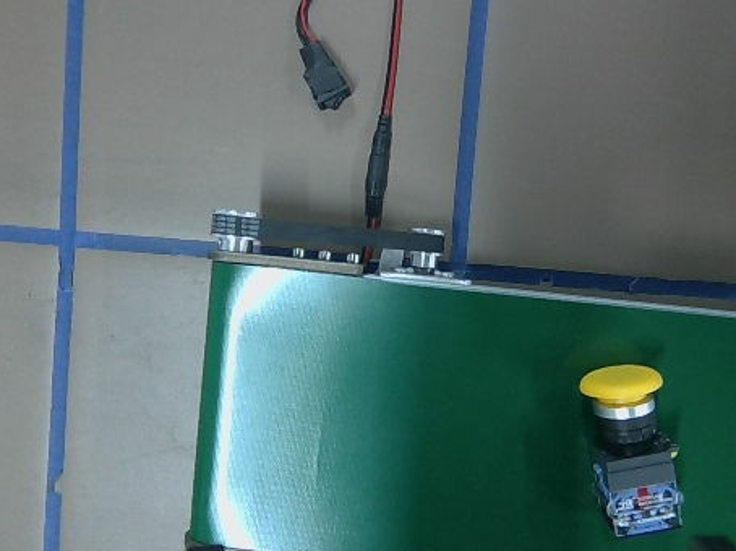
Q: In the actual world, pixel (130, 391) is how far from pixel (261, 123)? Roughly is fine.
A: 18 cm
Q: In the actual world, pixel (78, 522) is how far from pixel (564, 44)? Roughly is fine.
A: 42 cm
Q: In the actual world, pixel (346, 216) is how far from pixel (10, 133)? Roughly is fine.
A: 21 cm
